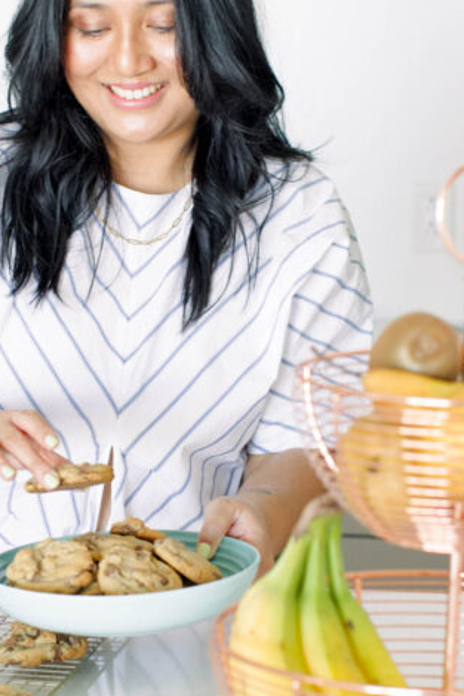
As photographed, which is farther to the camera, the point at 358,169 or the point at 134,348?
the point at 358,169

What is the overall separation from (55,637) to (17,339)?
1.85 feet

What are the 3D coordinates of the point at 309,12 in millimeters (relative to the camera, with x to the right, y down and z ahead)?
(144, -630, 2961)

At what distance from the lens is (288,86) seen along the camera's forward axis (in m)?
3.00

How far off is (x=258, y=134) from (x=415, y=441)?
1029 millimetres

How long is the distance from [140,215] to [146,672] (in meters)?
0.69

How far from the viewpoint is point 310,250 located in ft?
5.77

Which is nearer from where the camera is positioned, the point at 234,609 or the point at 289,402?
the point at 234,609

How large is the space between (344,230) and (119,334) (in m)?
0.28

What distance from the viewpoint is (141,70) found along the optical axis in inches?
64.6

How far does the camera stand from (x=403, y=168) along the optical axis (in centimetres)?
298

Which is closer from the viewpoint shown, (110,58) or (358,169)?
(110,58)

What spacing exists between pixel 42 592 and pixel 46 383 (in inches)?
25.1

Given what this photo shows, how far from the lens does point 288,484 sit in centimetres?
167

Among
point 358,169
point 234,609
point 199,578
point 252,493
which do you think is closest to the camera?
point 234,609

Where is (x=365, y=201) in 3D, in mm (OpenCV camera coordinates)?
(253, -280, 3006)

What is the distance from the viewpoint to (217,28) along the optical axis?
5.41 feet

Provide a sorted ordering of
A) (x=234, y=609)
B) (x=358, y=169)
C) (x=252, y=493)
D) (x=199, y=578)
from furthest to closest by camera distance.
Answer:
(x=358, y=169), (x=252, y=493), (x=199, y=578), (x=234, y=609)

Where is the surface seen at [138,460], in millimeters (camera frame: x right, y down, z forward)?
(-104, 125, 1735)

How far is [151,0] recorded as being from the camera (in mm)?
1651

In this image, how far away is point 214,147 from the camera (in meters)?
1.78

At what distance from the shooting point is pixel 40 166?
174 cm

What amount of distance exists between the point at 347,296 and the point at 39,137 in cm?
39
